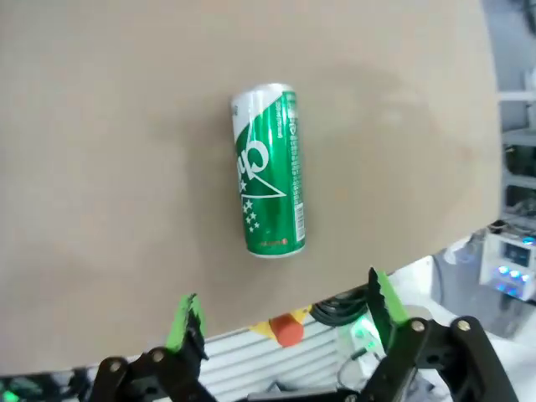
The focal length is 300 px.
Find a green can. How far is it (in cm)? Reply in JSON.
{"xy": [270, 170], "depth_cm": 22.3}
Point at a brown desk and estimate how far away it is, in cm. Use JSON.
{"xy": [100, 126], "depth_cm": 21.5}
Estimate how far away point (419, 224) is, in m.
0.35
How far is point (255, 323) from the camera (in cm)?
29.5
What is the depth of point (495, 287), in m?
2.04
